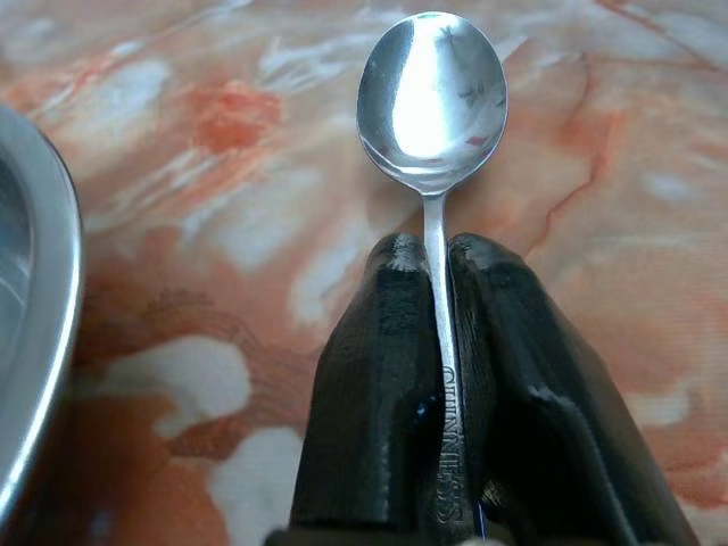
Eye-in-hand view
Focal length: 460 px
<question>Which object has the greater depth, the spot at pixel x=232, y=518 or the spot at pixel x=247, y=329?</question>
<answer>The spot at pixel x=247, y=329</answer>
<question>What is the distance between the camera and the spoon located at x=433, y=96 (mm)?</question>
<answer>132 mm</answer>
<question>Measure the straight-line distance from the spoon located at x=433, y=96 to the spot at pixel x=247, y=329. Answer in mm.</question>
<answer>83 mm</answer>
